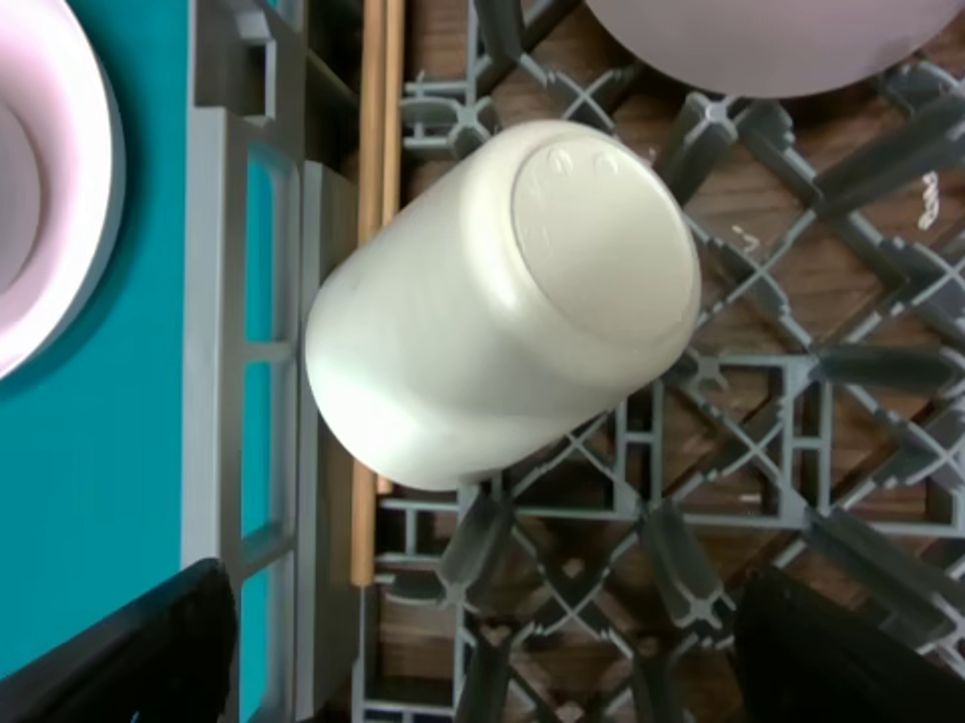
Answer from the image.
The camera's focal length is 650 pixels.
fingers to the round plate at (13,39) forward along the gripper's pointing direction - 206mm
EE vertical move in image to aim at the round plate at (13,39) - up
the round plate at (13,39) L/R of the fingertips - left
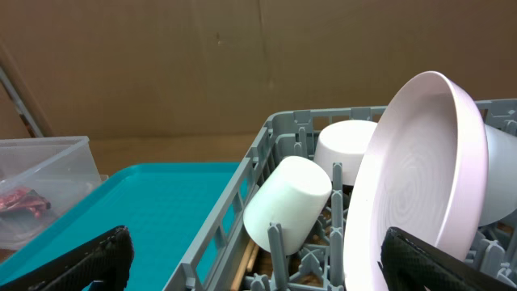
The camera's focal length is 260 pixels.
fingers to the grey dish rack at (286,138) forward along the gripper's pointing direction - 363mm
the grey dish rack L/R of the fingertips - right
